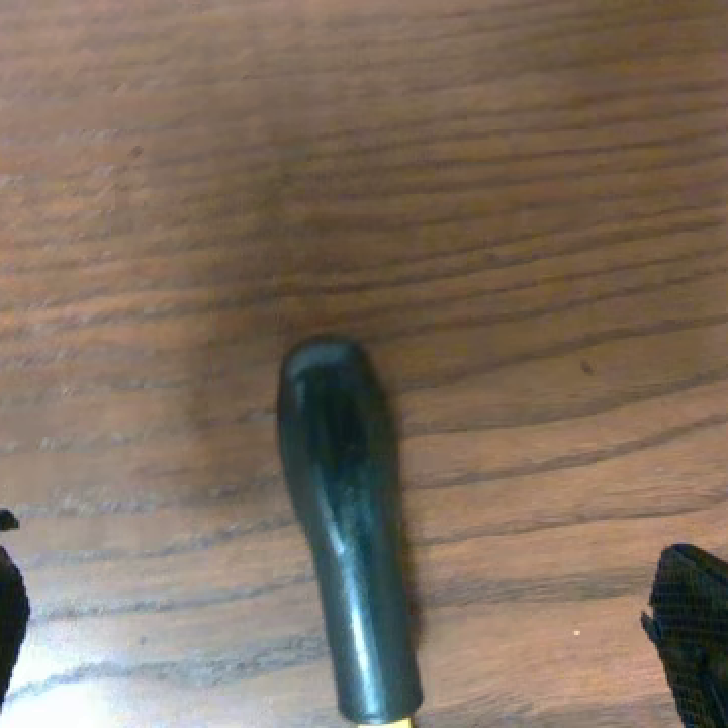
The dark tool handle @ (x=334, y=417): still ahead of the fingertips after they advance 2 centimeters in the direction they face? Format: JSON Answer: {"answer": true}
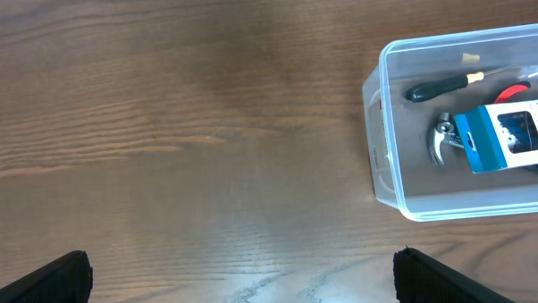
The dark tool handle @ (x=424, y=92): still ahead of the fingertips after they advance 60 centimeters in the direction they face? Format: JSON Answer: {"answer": false}
